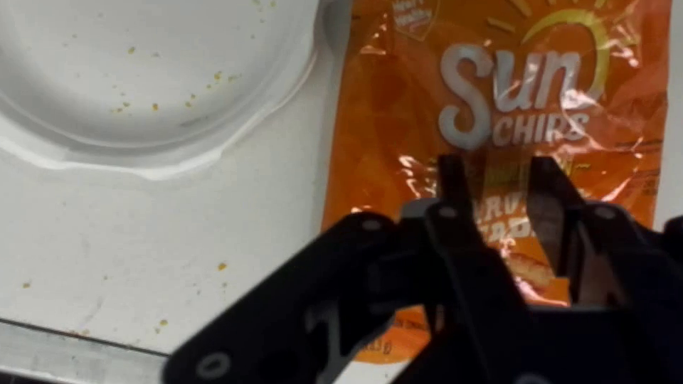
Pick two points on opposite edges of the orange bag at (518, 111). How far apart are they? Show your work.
True span ≈ 10.8 cm
Edge pixels: (340, 90), (663, 128)
Span in the image = √((663 - 340)² + (128 - 90)²) = 325 px
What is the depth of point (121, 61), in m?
0.199
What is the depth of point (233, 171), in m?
0.203
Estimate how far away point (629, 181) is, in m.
0.172
